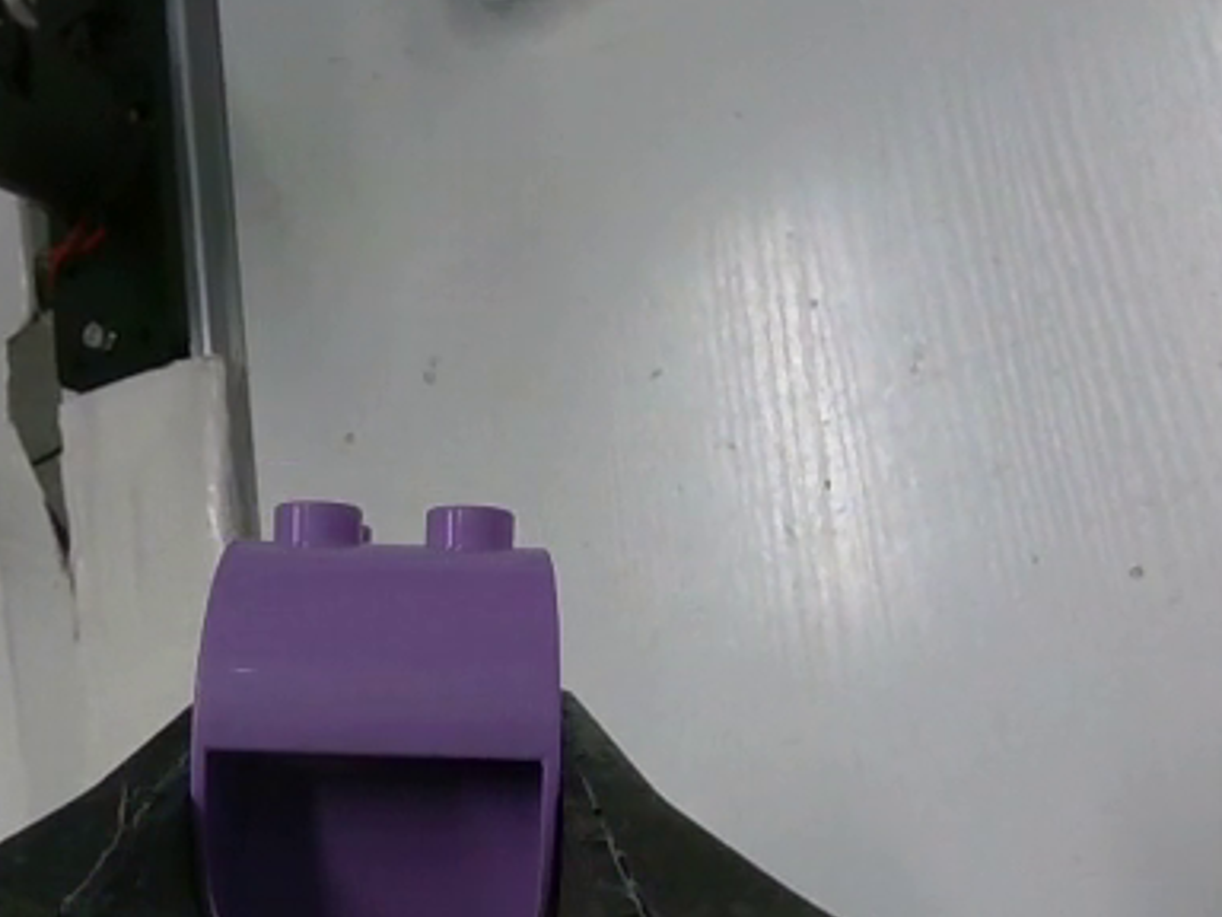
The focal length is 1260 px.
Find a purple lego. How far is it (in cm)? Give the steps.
Position in the image: (380, 679)
Edge pixels: (196, 716), (559, 725)
Apparent span = √((559 − 196)² + (725 − 716)²) = 363 px
Physical span ≈ 3.1 cm
Depth = focal length × physical span ÷ apparent span = 1260 × 3.1 ÷ 363 = 10.8 cm
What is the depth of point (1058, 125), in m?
0.318
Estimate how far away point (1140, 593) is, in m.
0.299
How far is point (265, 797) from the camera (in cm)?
11.4
